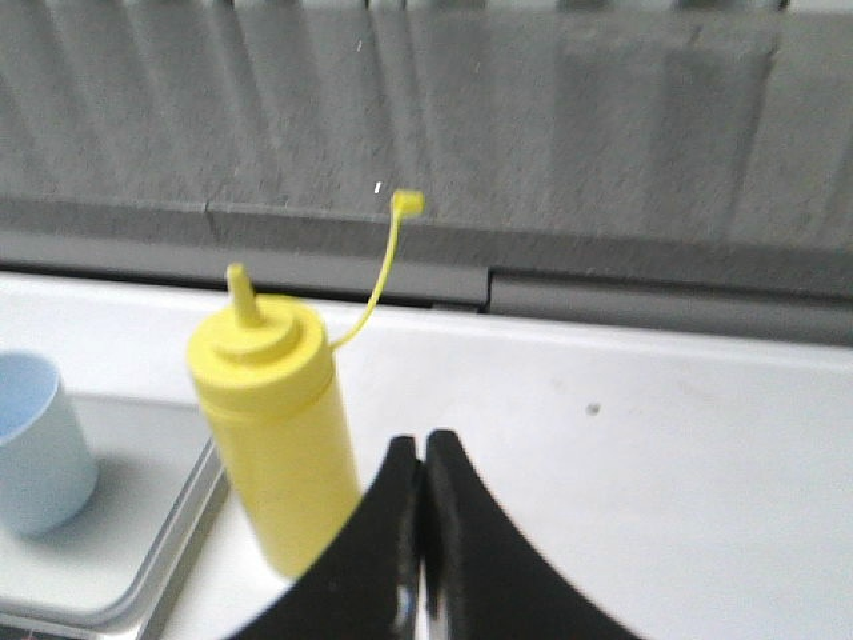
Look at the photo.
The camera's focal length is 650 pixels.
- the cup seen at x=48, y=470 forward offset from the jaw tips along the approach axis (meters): 0.178
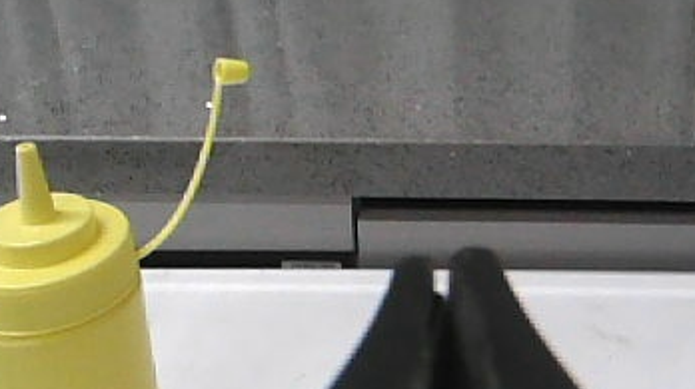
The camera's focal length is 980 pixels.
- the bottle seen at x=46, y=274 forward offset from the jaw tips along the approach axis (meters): 0.192
